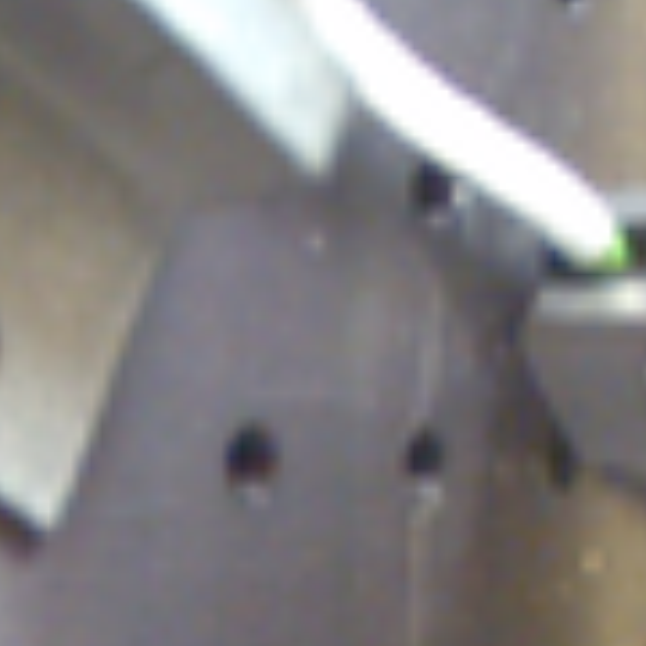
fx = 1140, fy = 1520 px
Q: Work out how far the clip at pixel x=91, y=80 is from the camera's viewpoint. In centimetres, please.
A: Roughly 10.1 centimetres.
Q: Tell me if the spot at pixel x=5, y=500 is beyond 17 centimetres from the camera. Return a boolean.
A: false
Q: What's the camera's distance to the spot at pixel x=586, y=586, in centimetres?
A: Approximately 15.9 centimetres.
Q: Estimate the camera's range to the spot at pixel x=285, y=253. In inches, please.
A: It's about 5.1 inches away.
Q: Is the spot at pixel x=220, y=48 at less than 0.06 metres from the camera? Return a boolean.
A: false
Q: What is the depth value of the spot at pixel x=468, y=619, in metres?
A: Estimated at 0.146 metres.
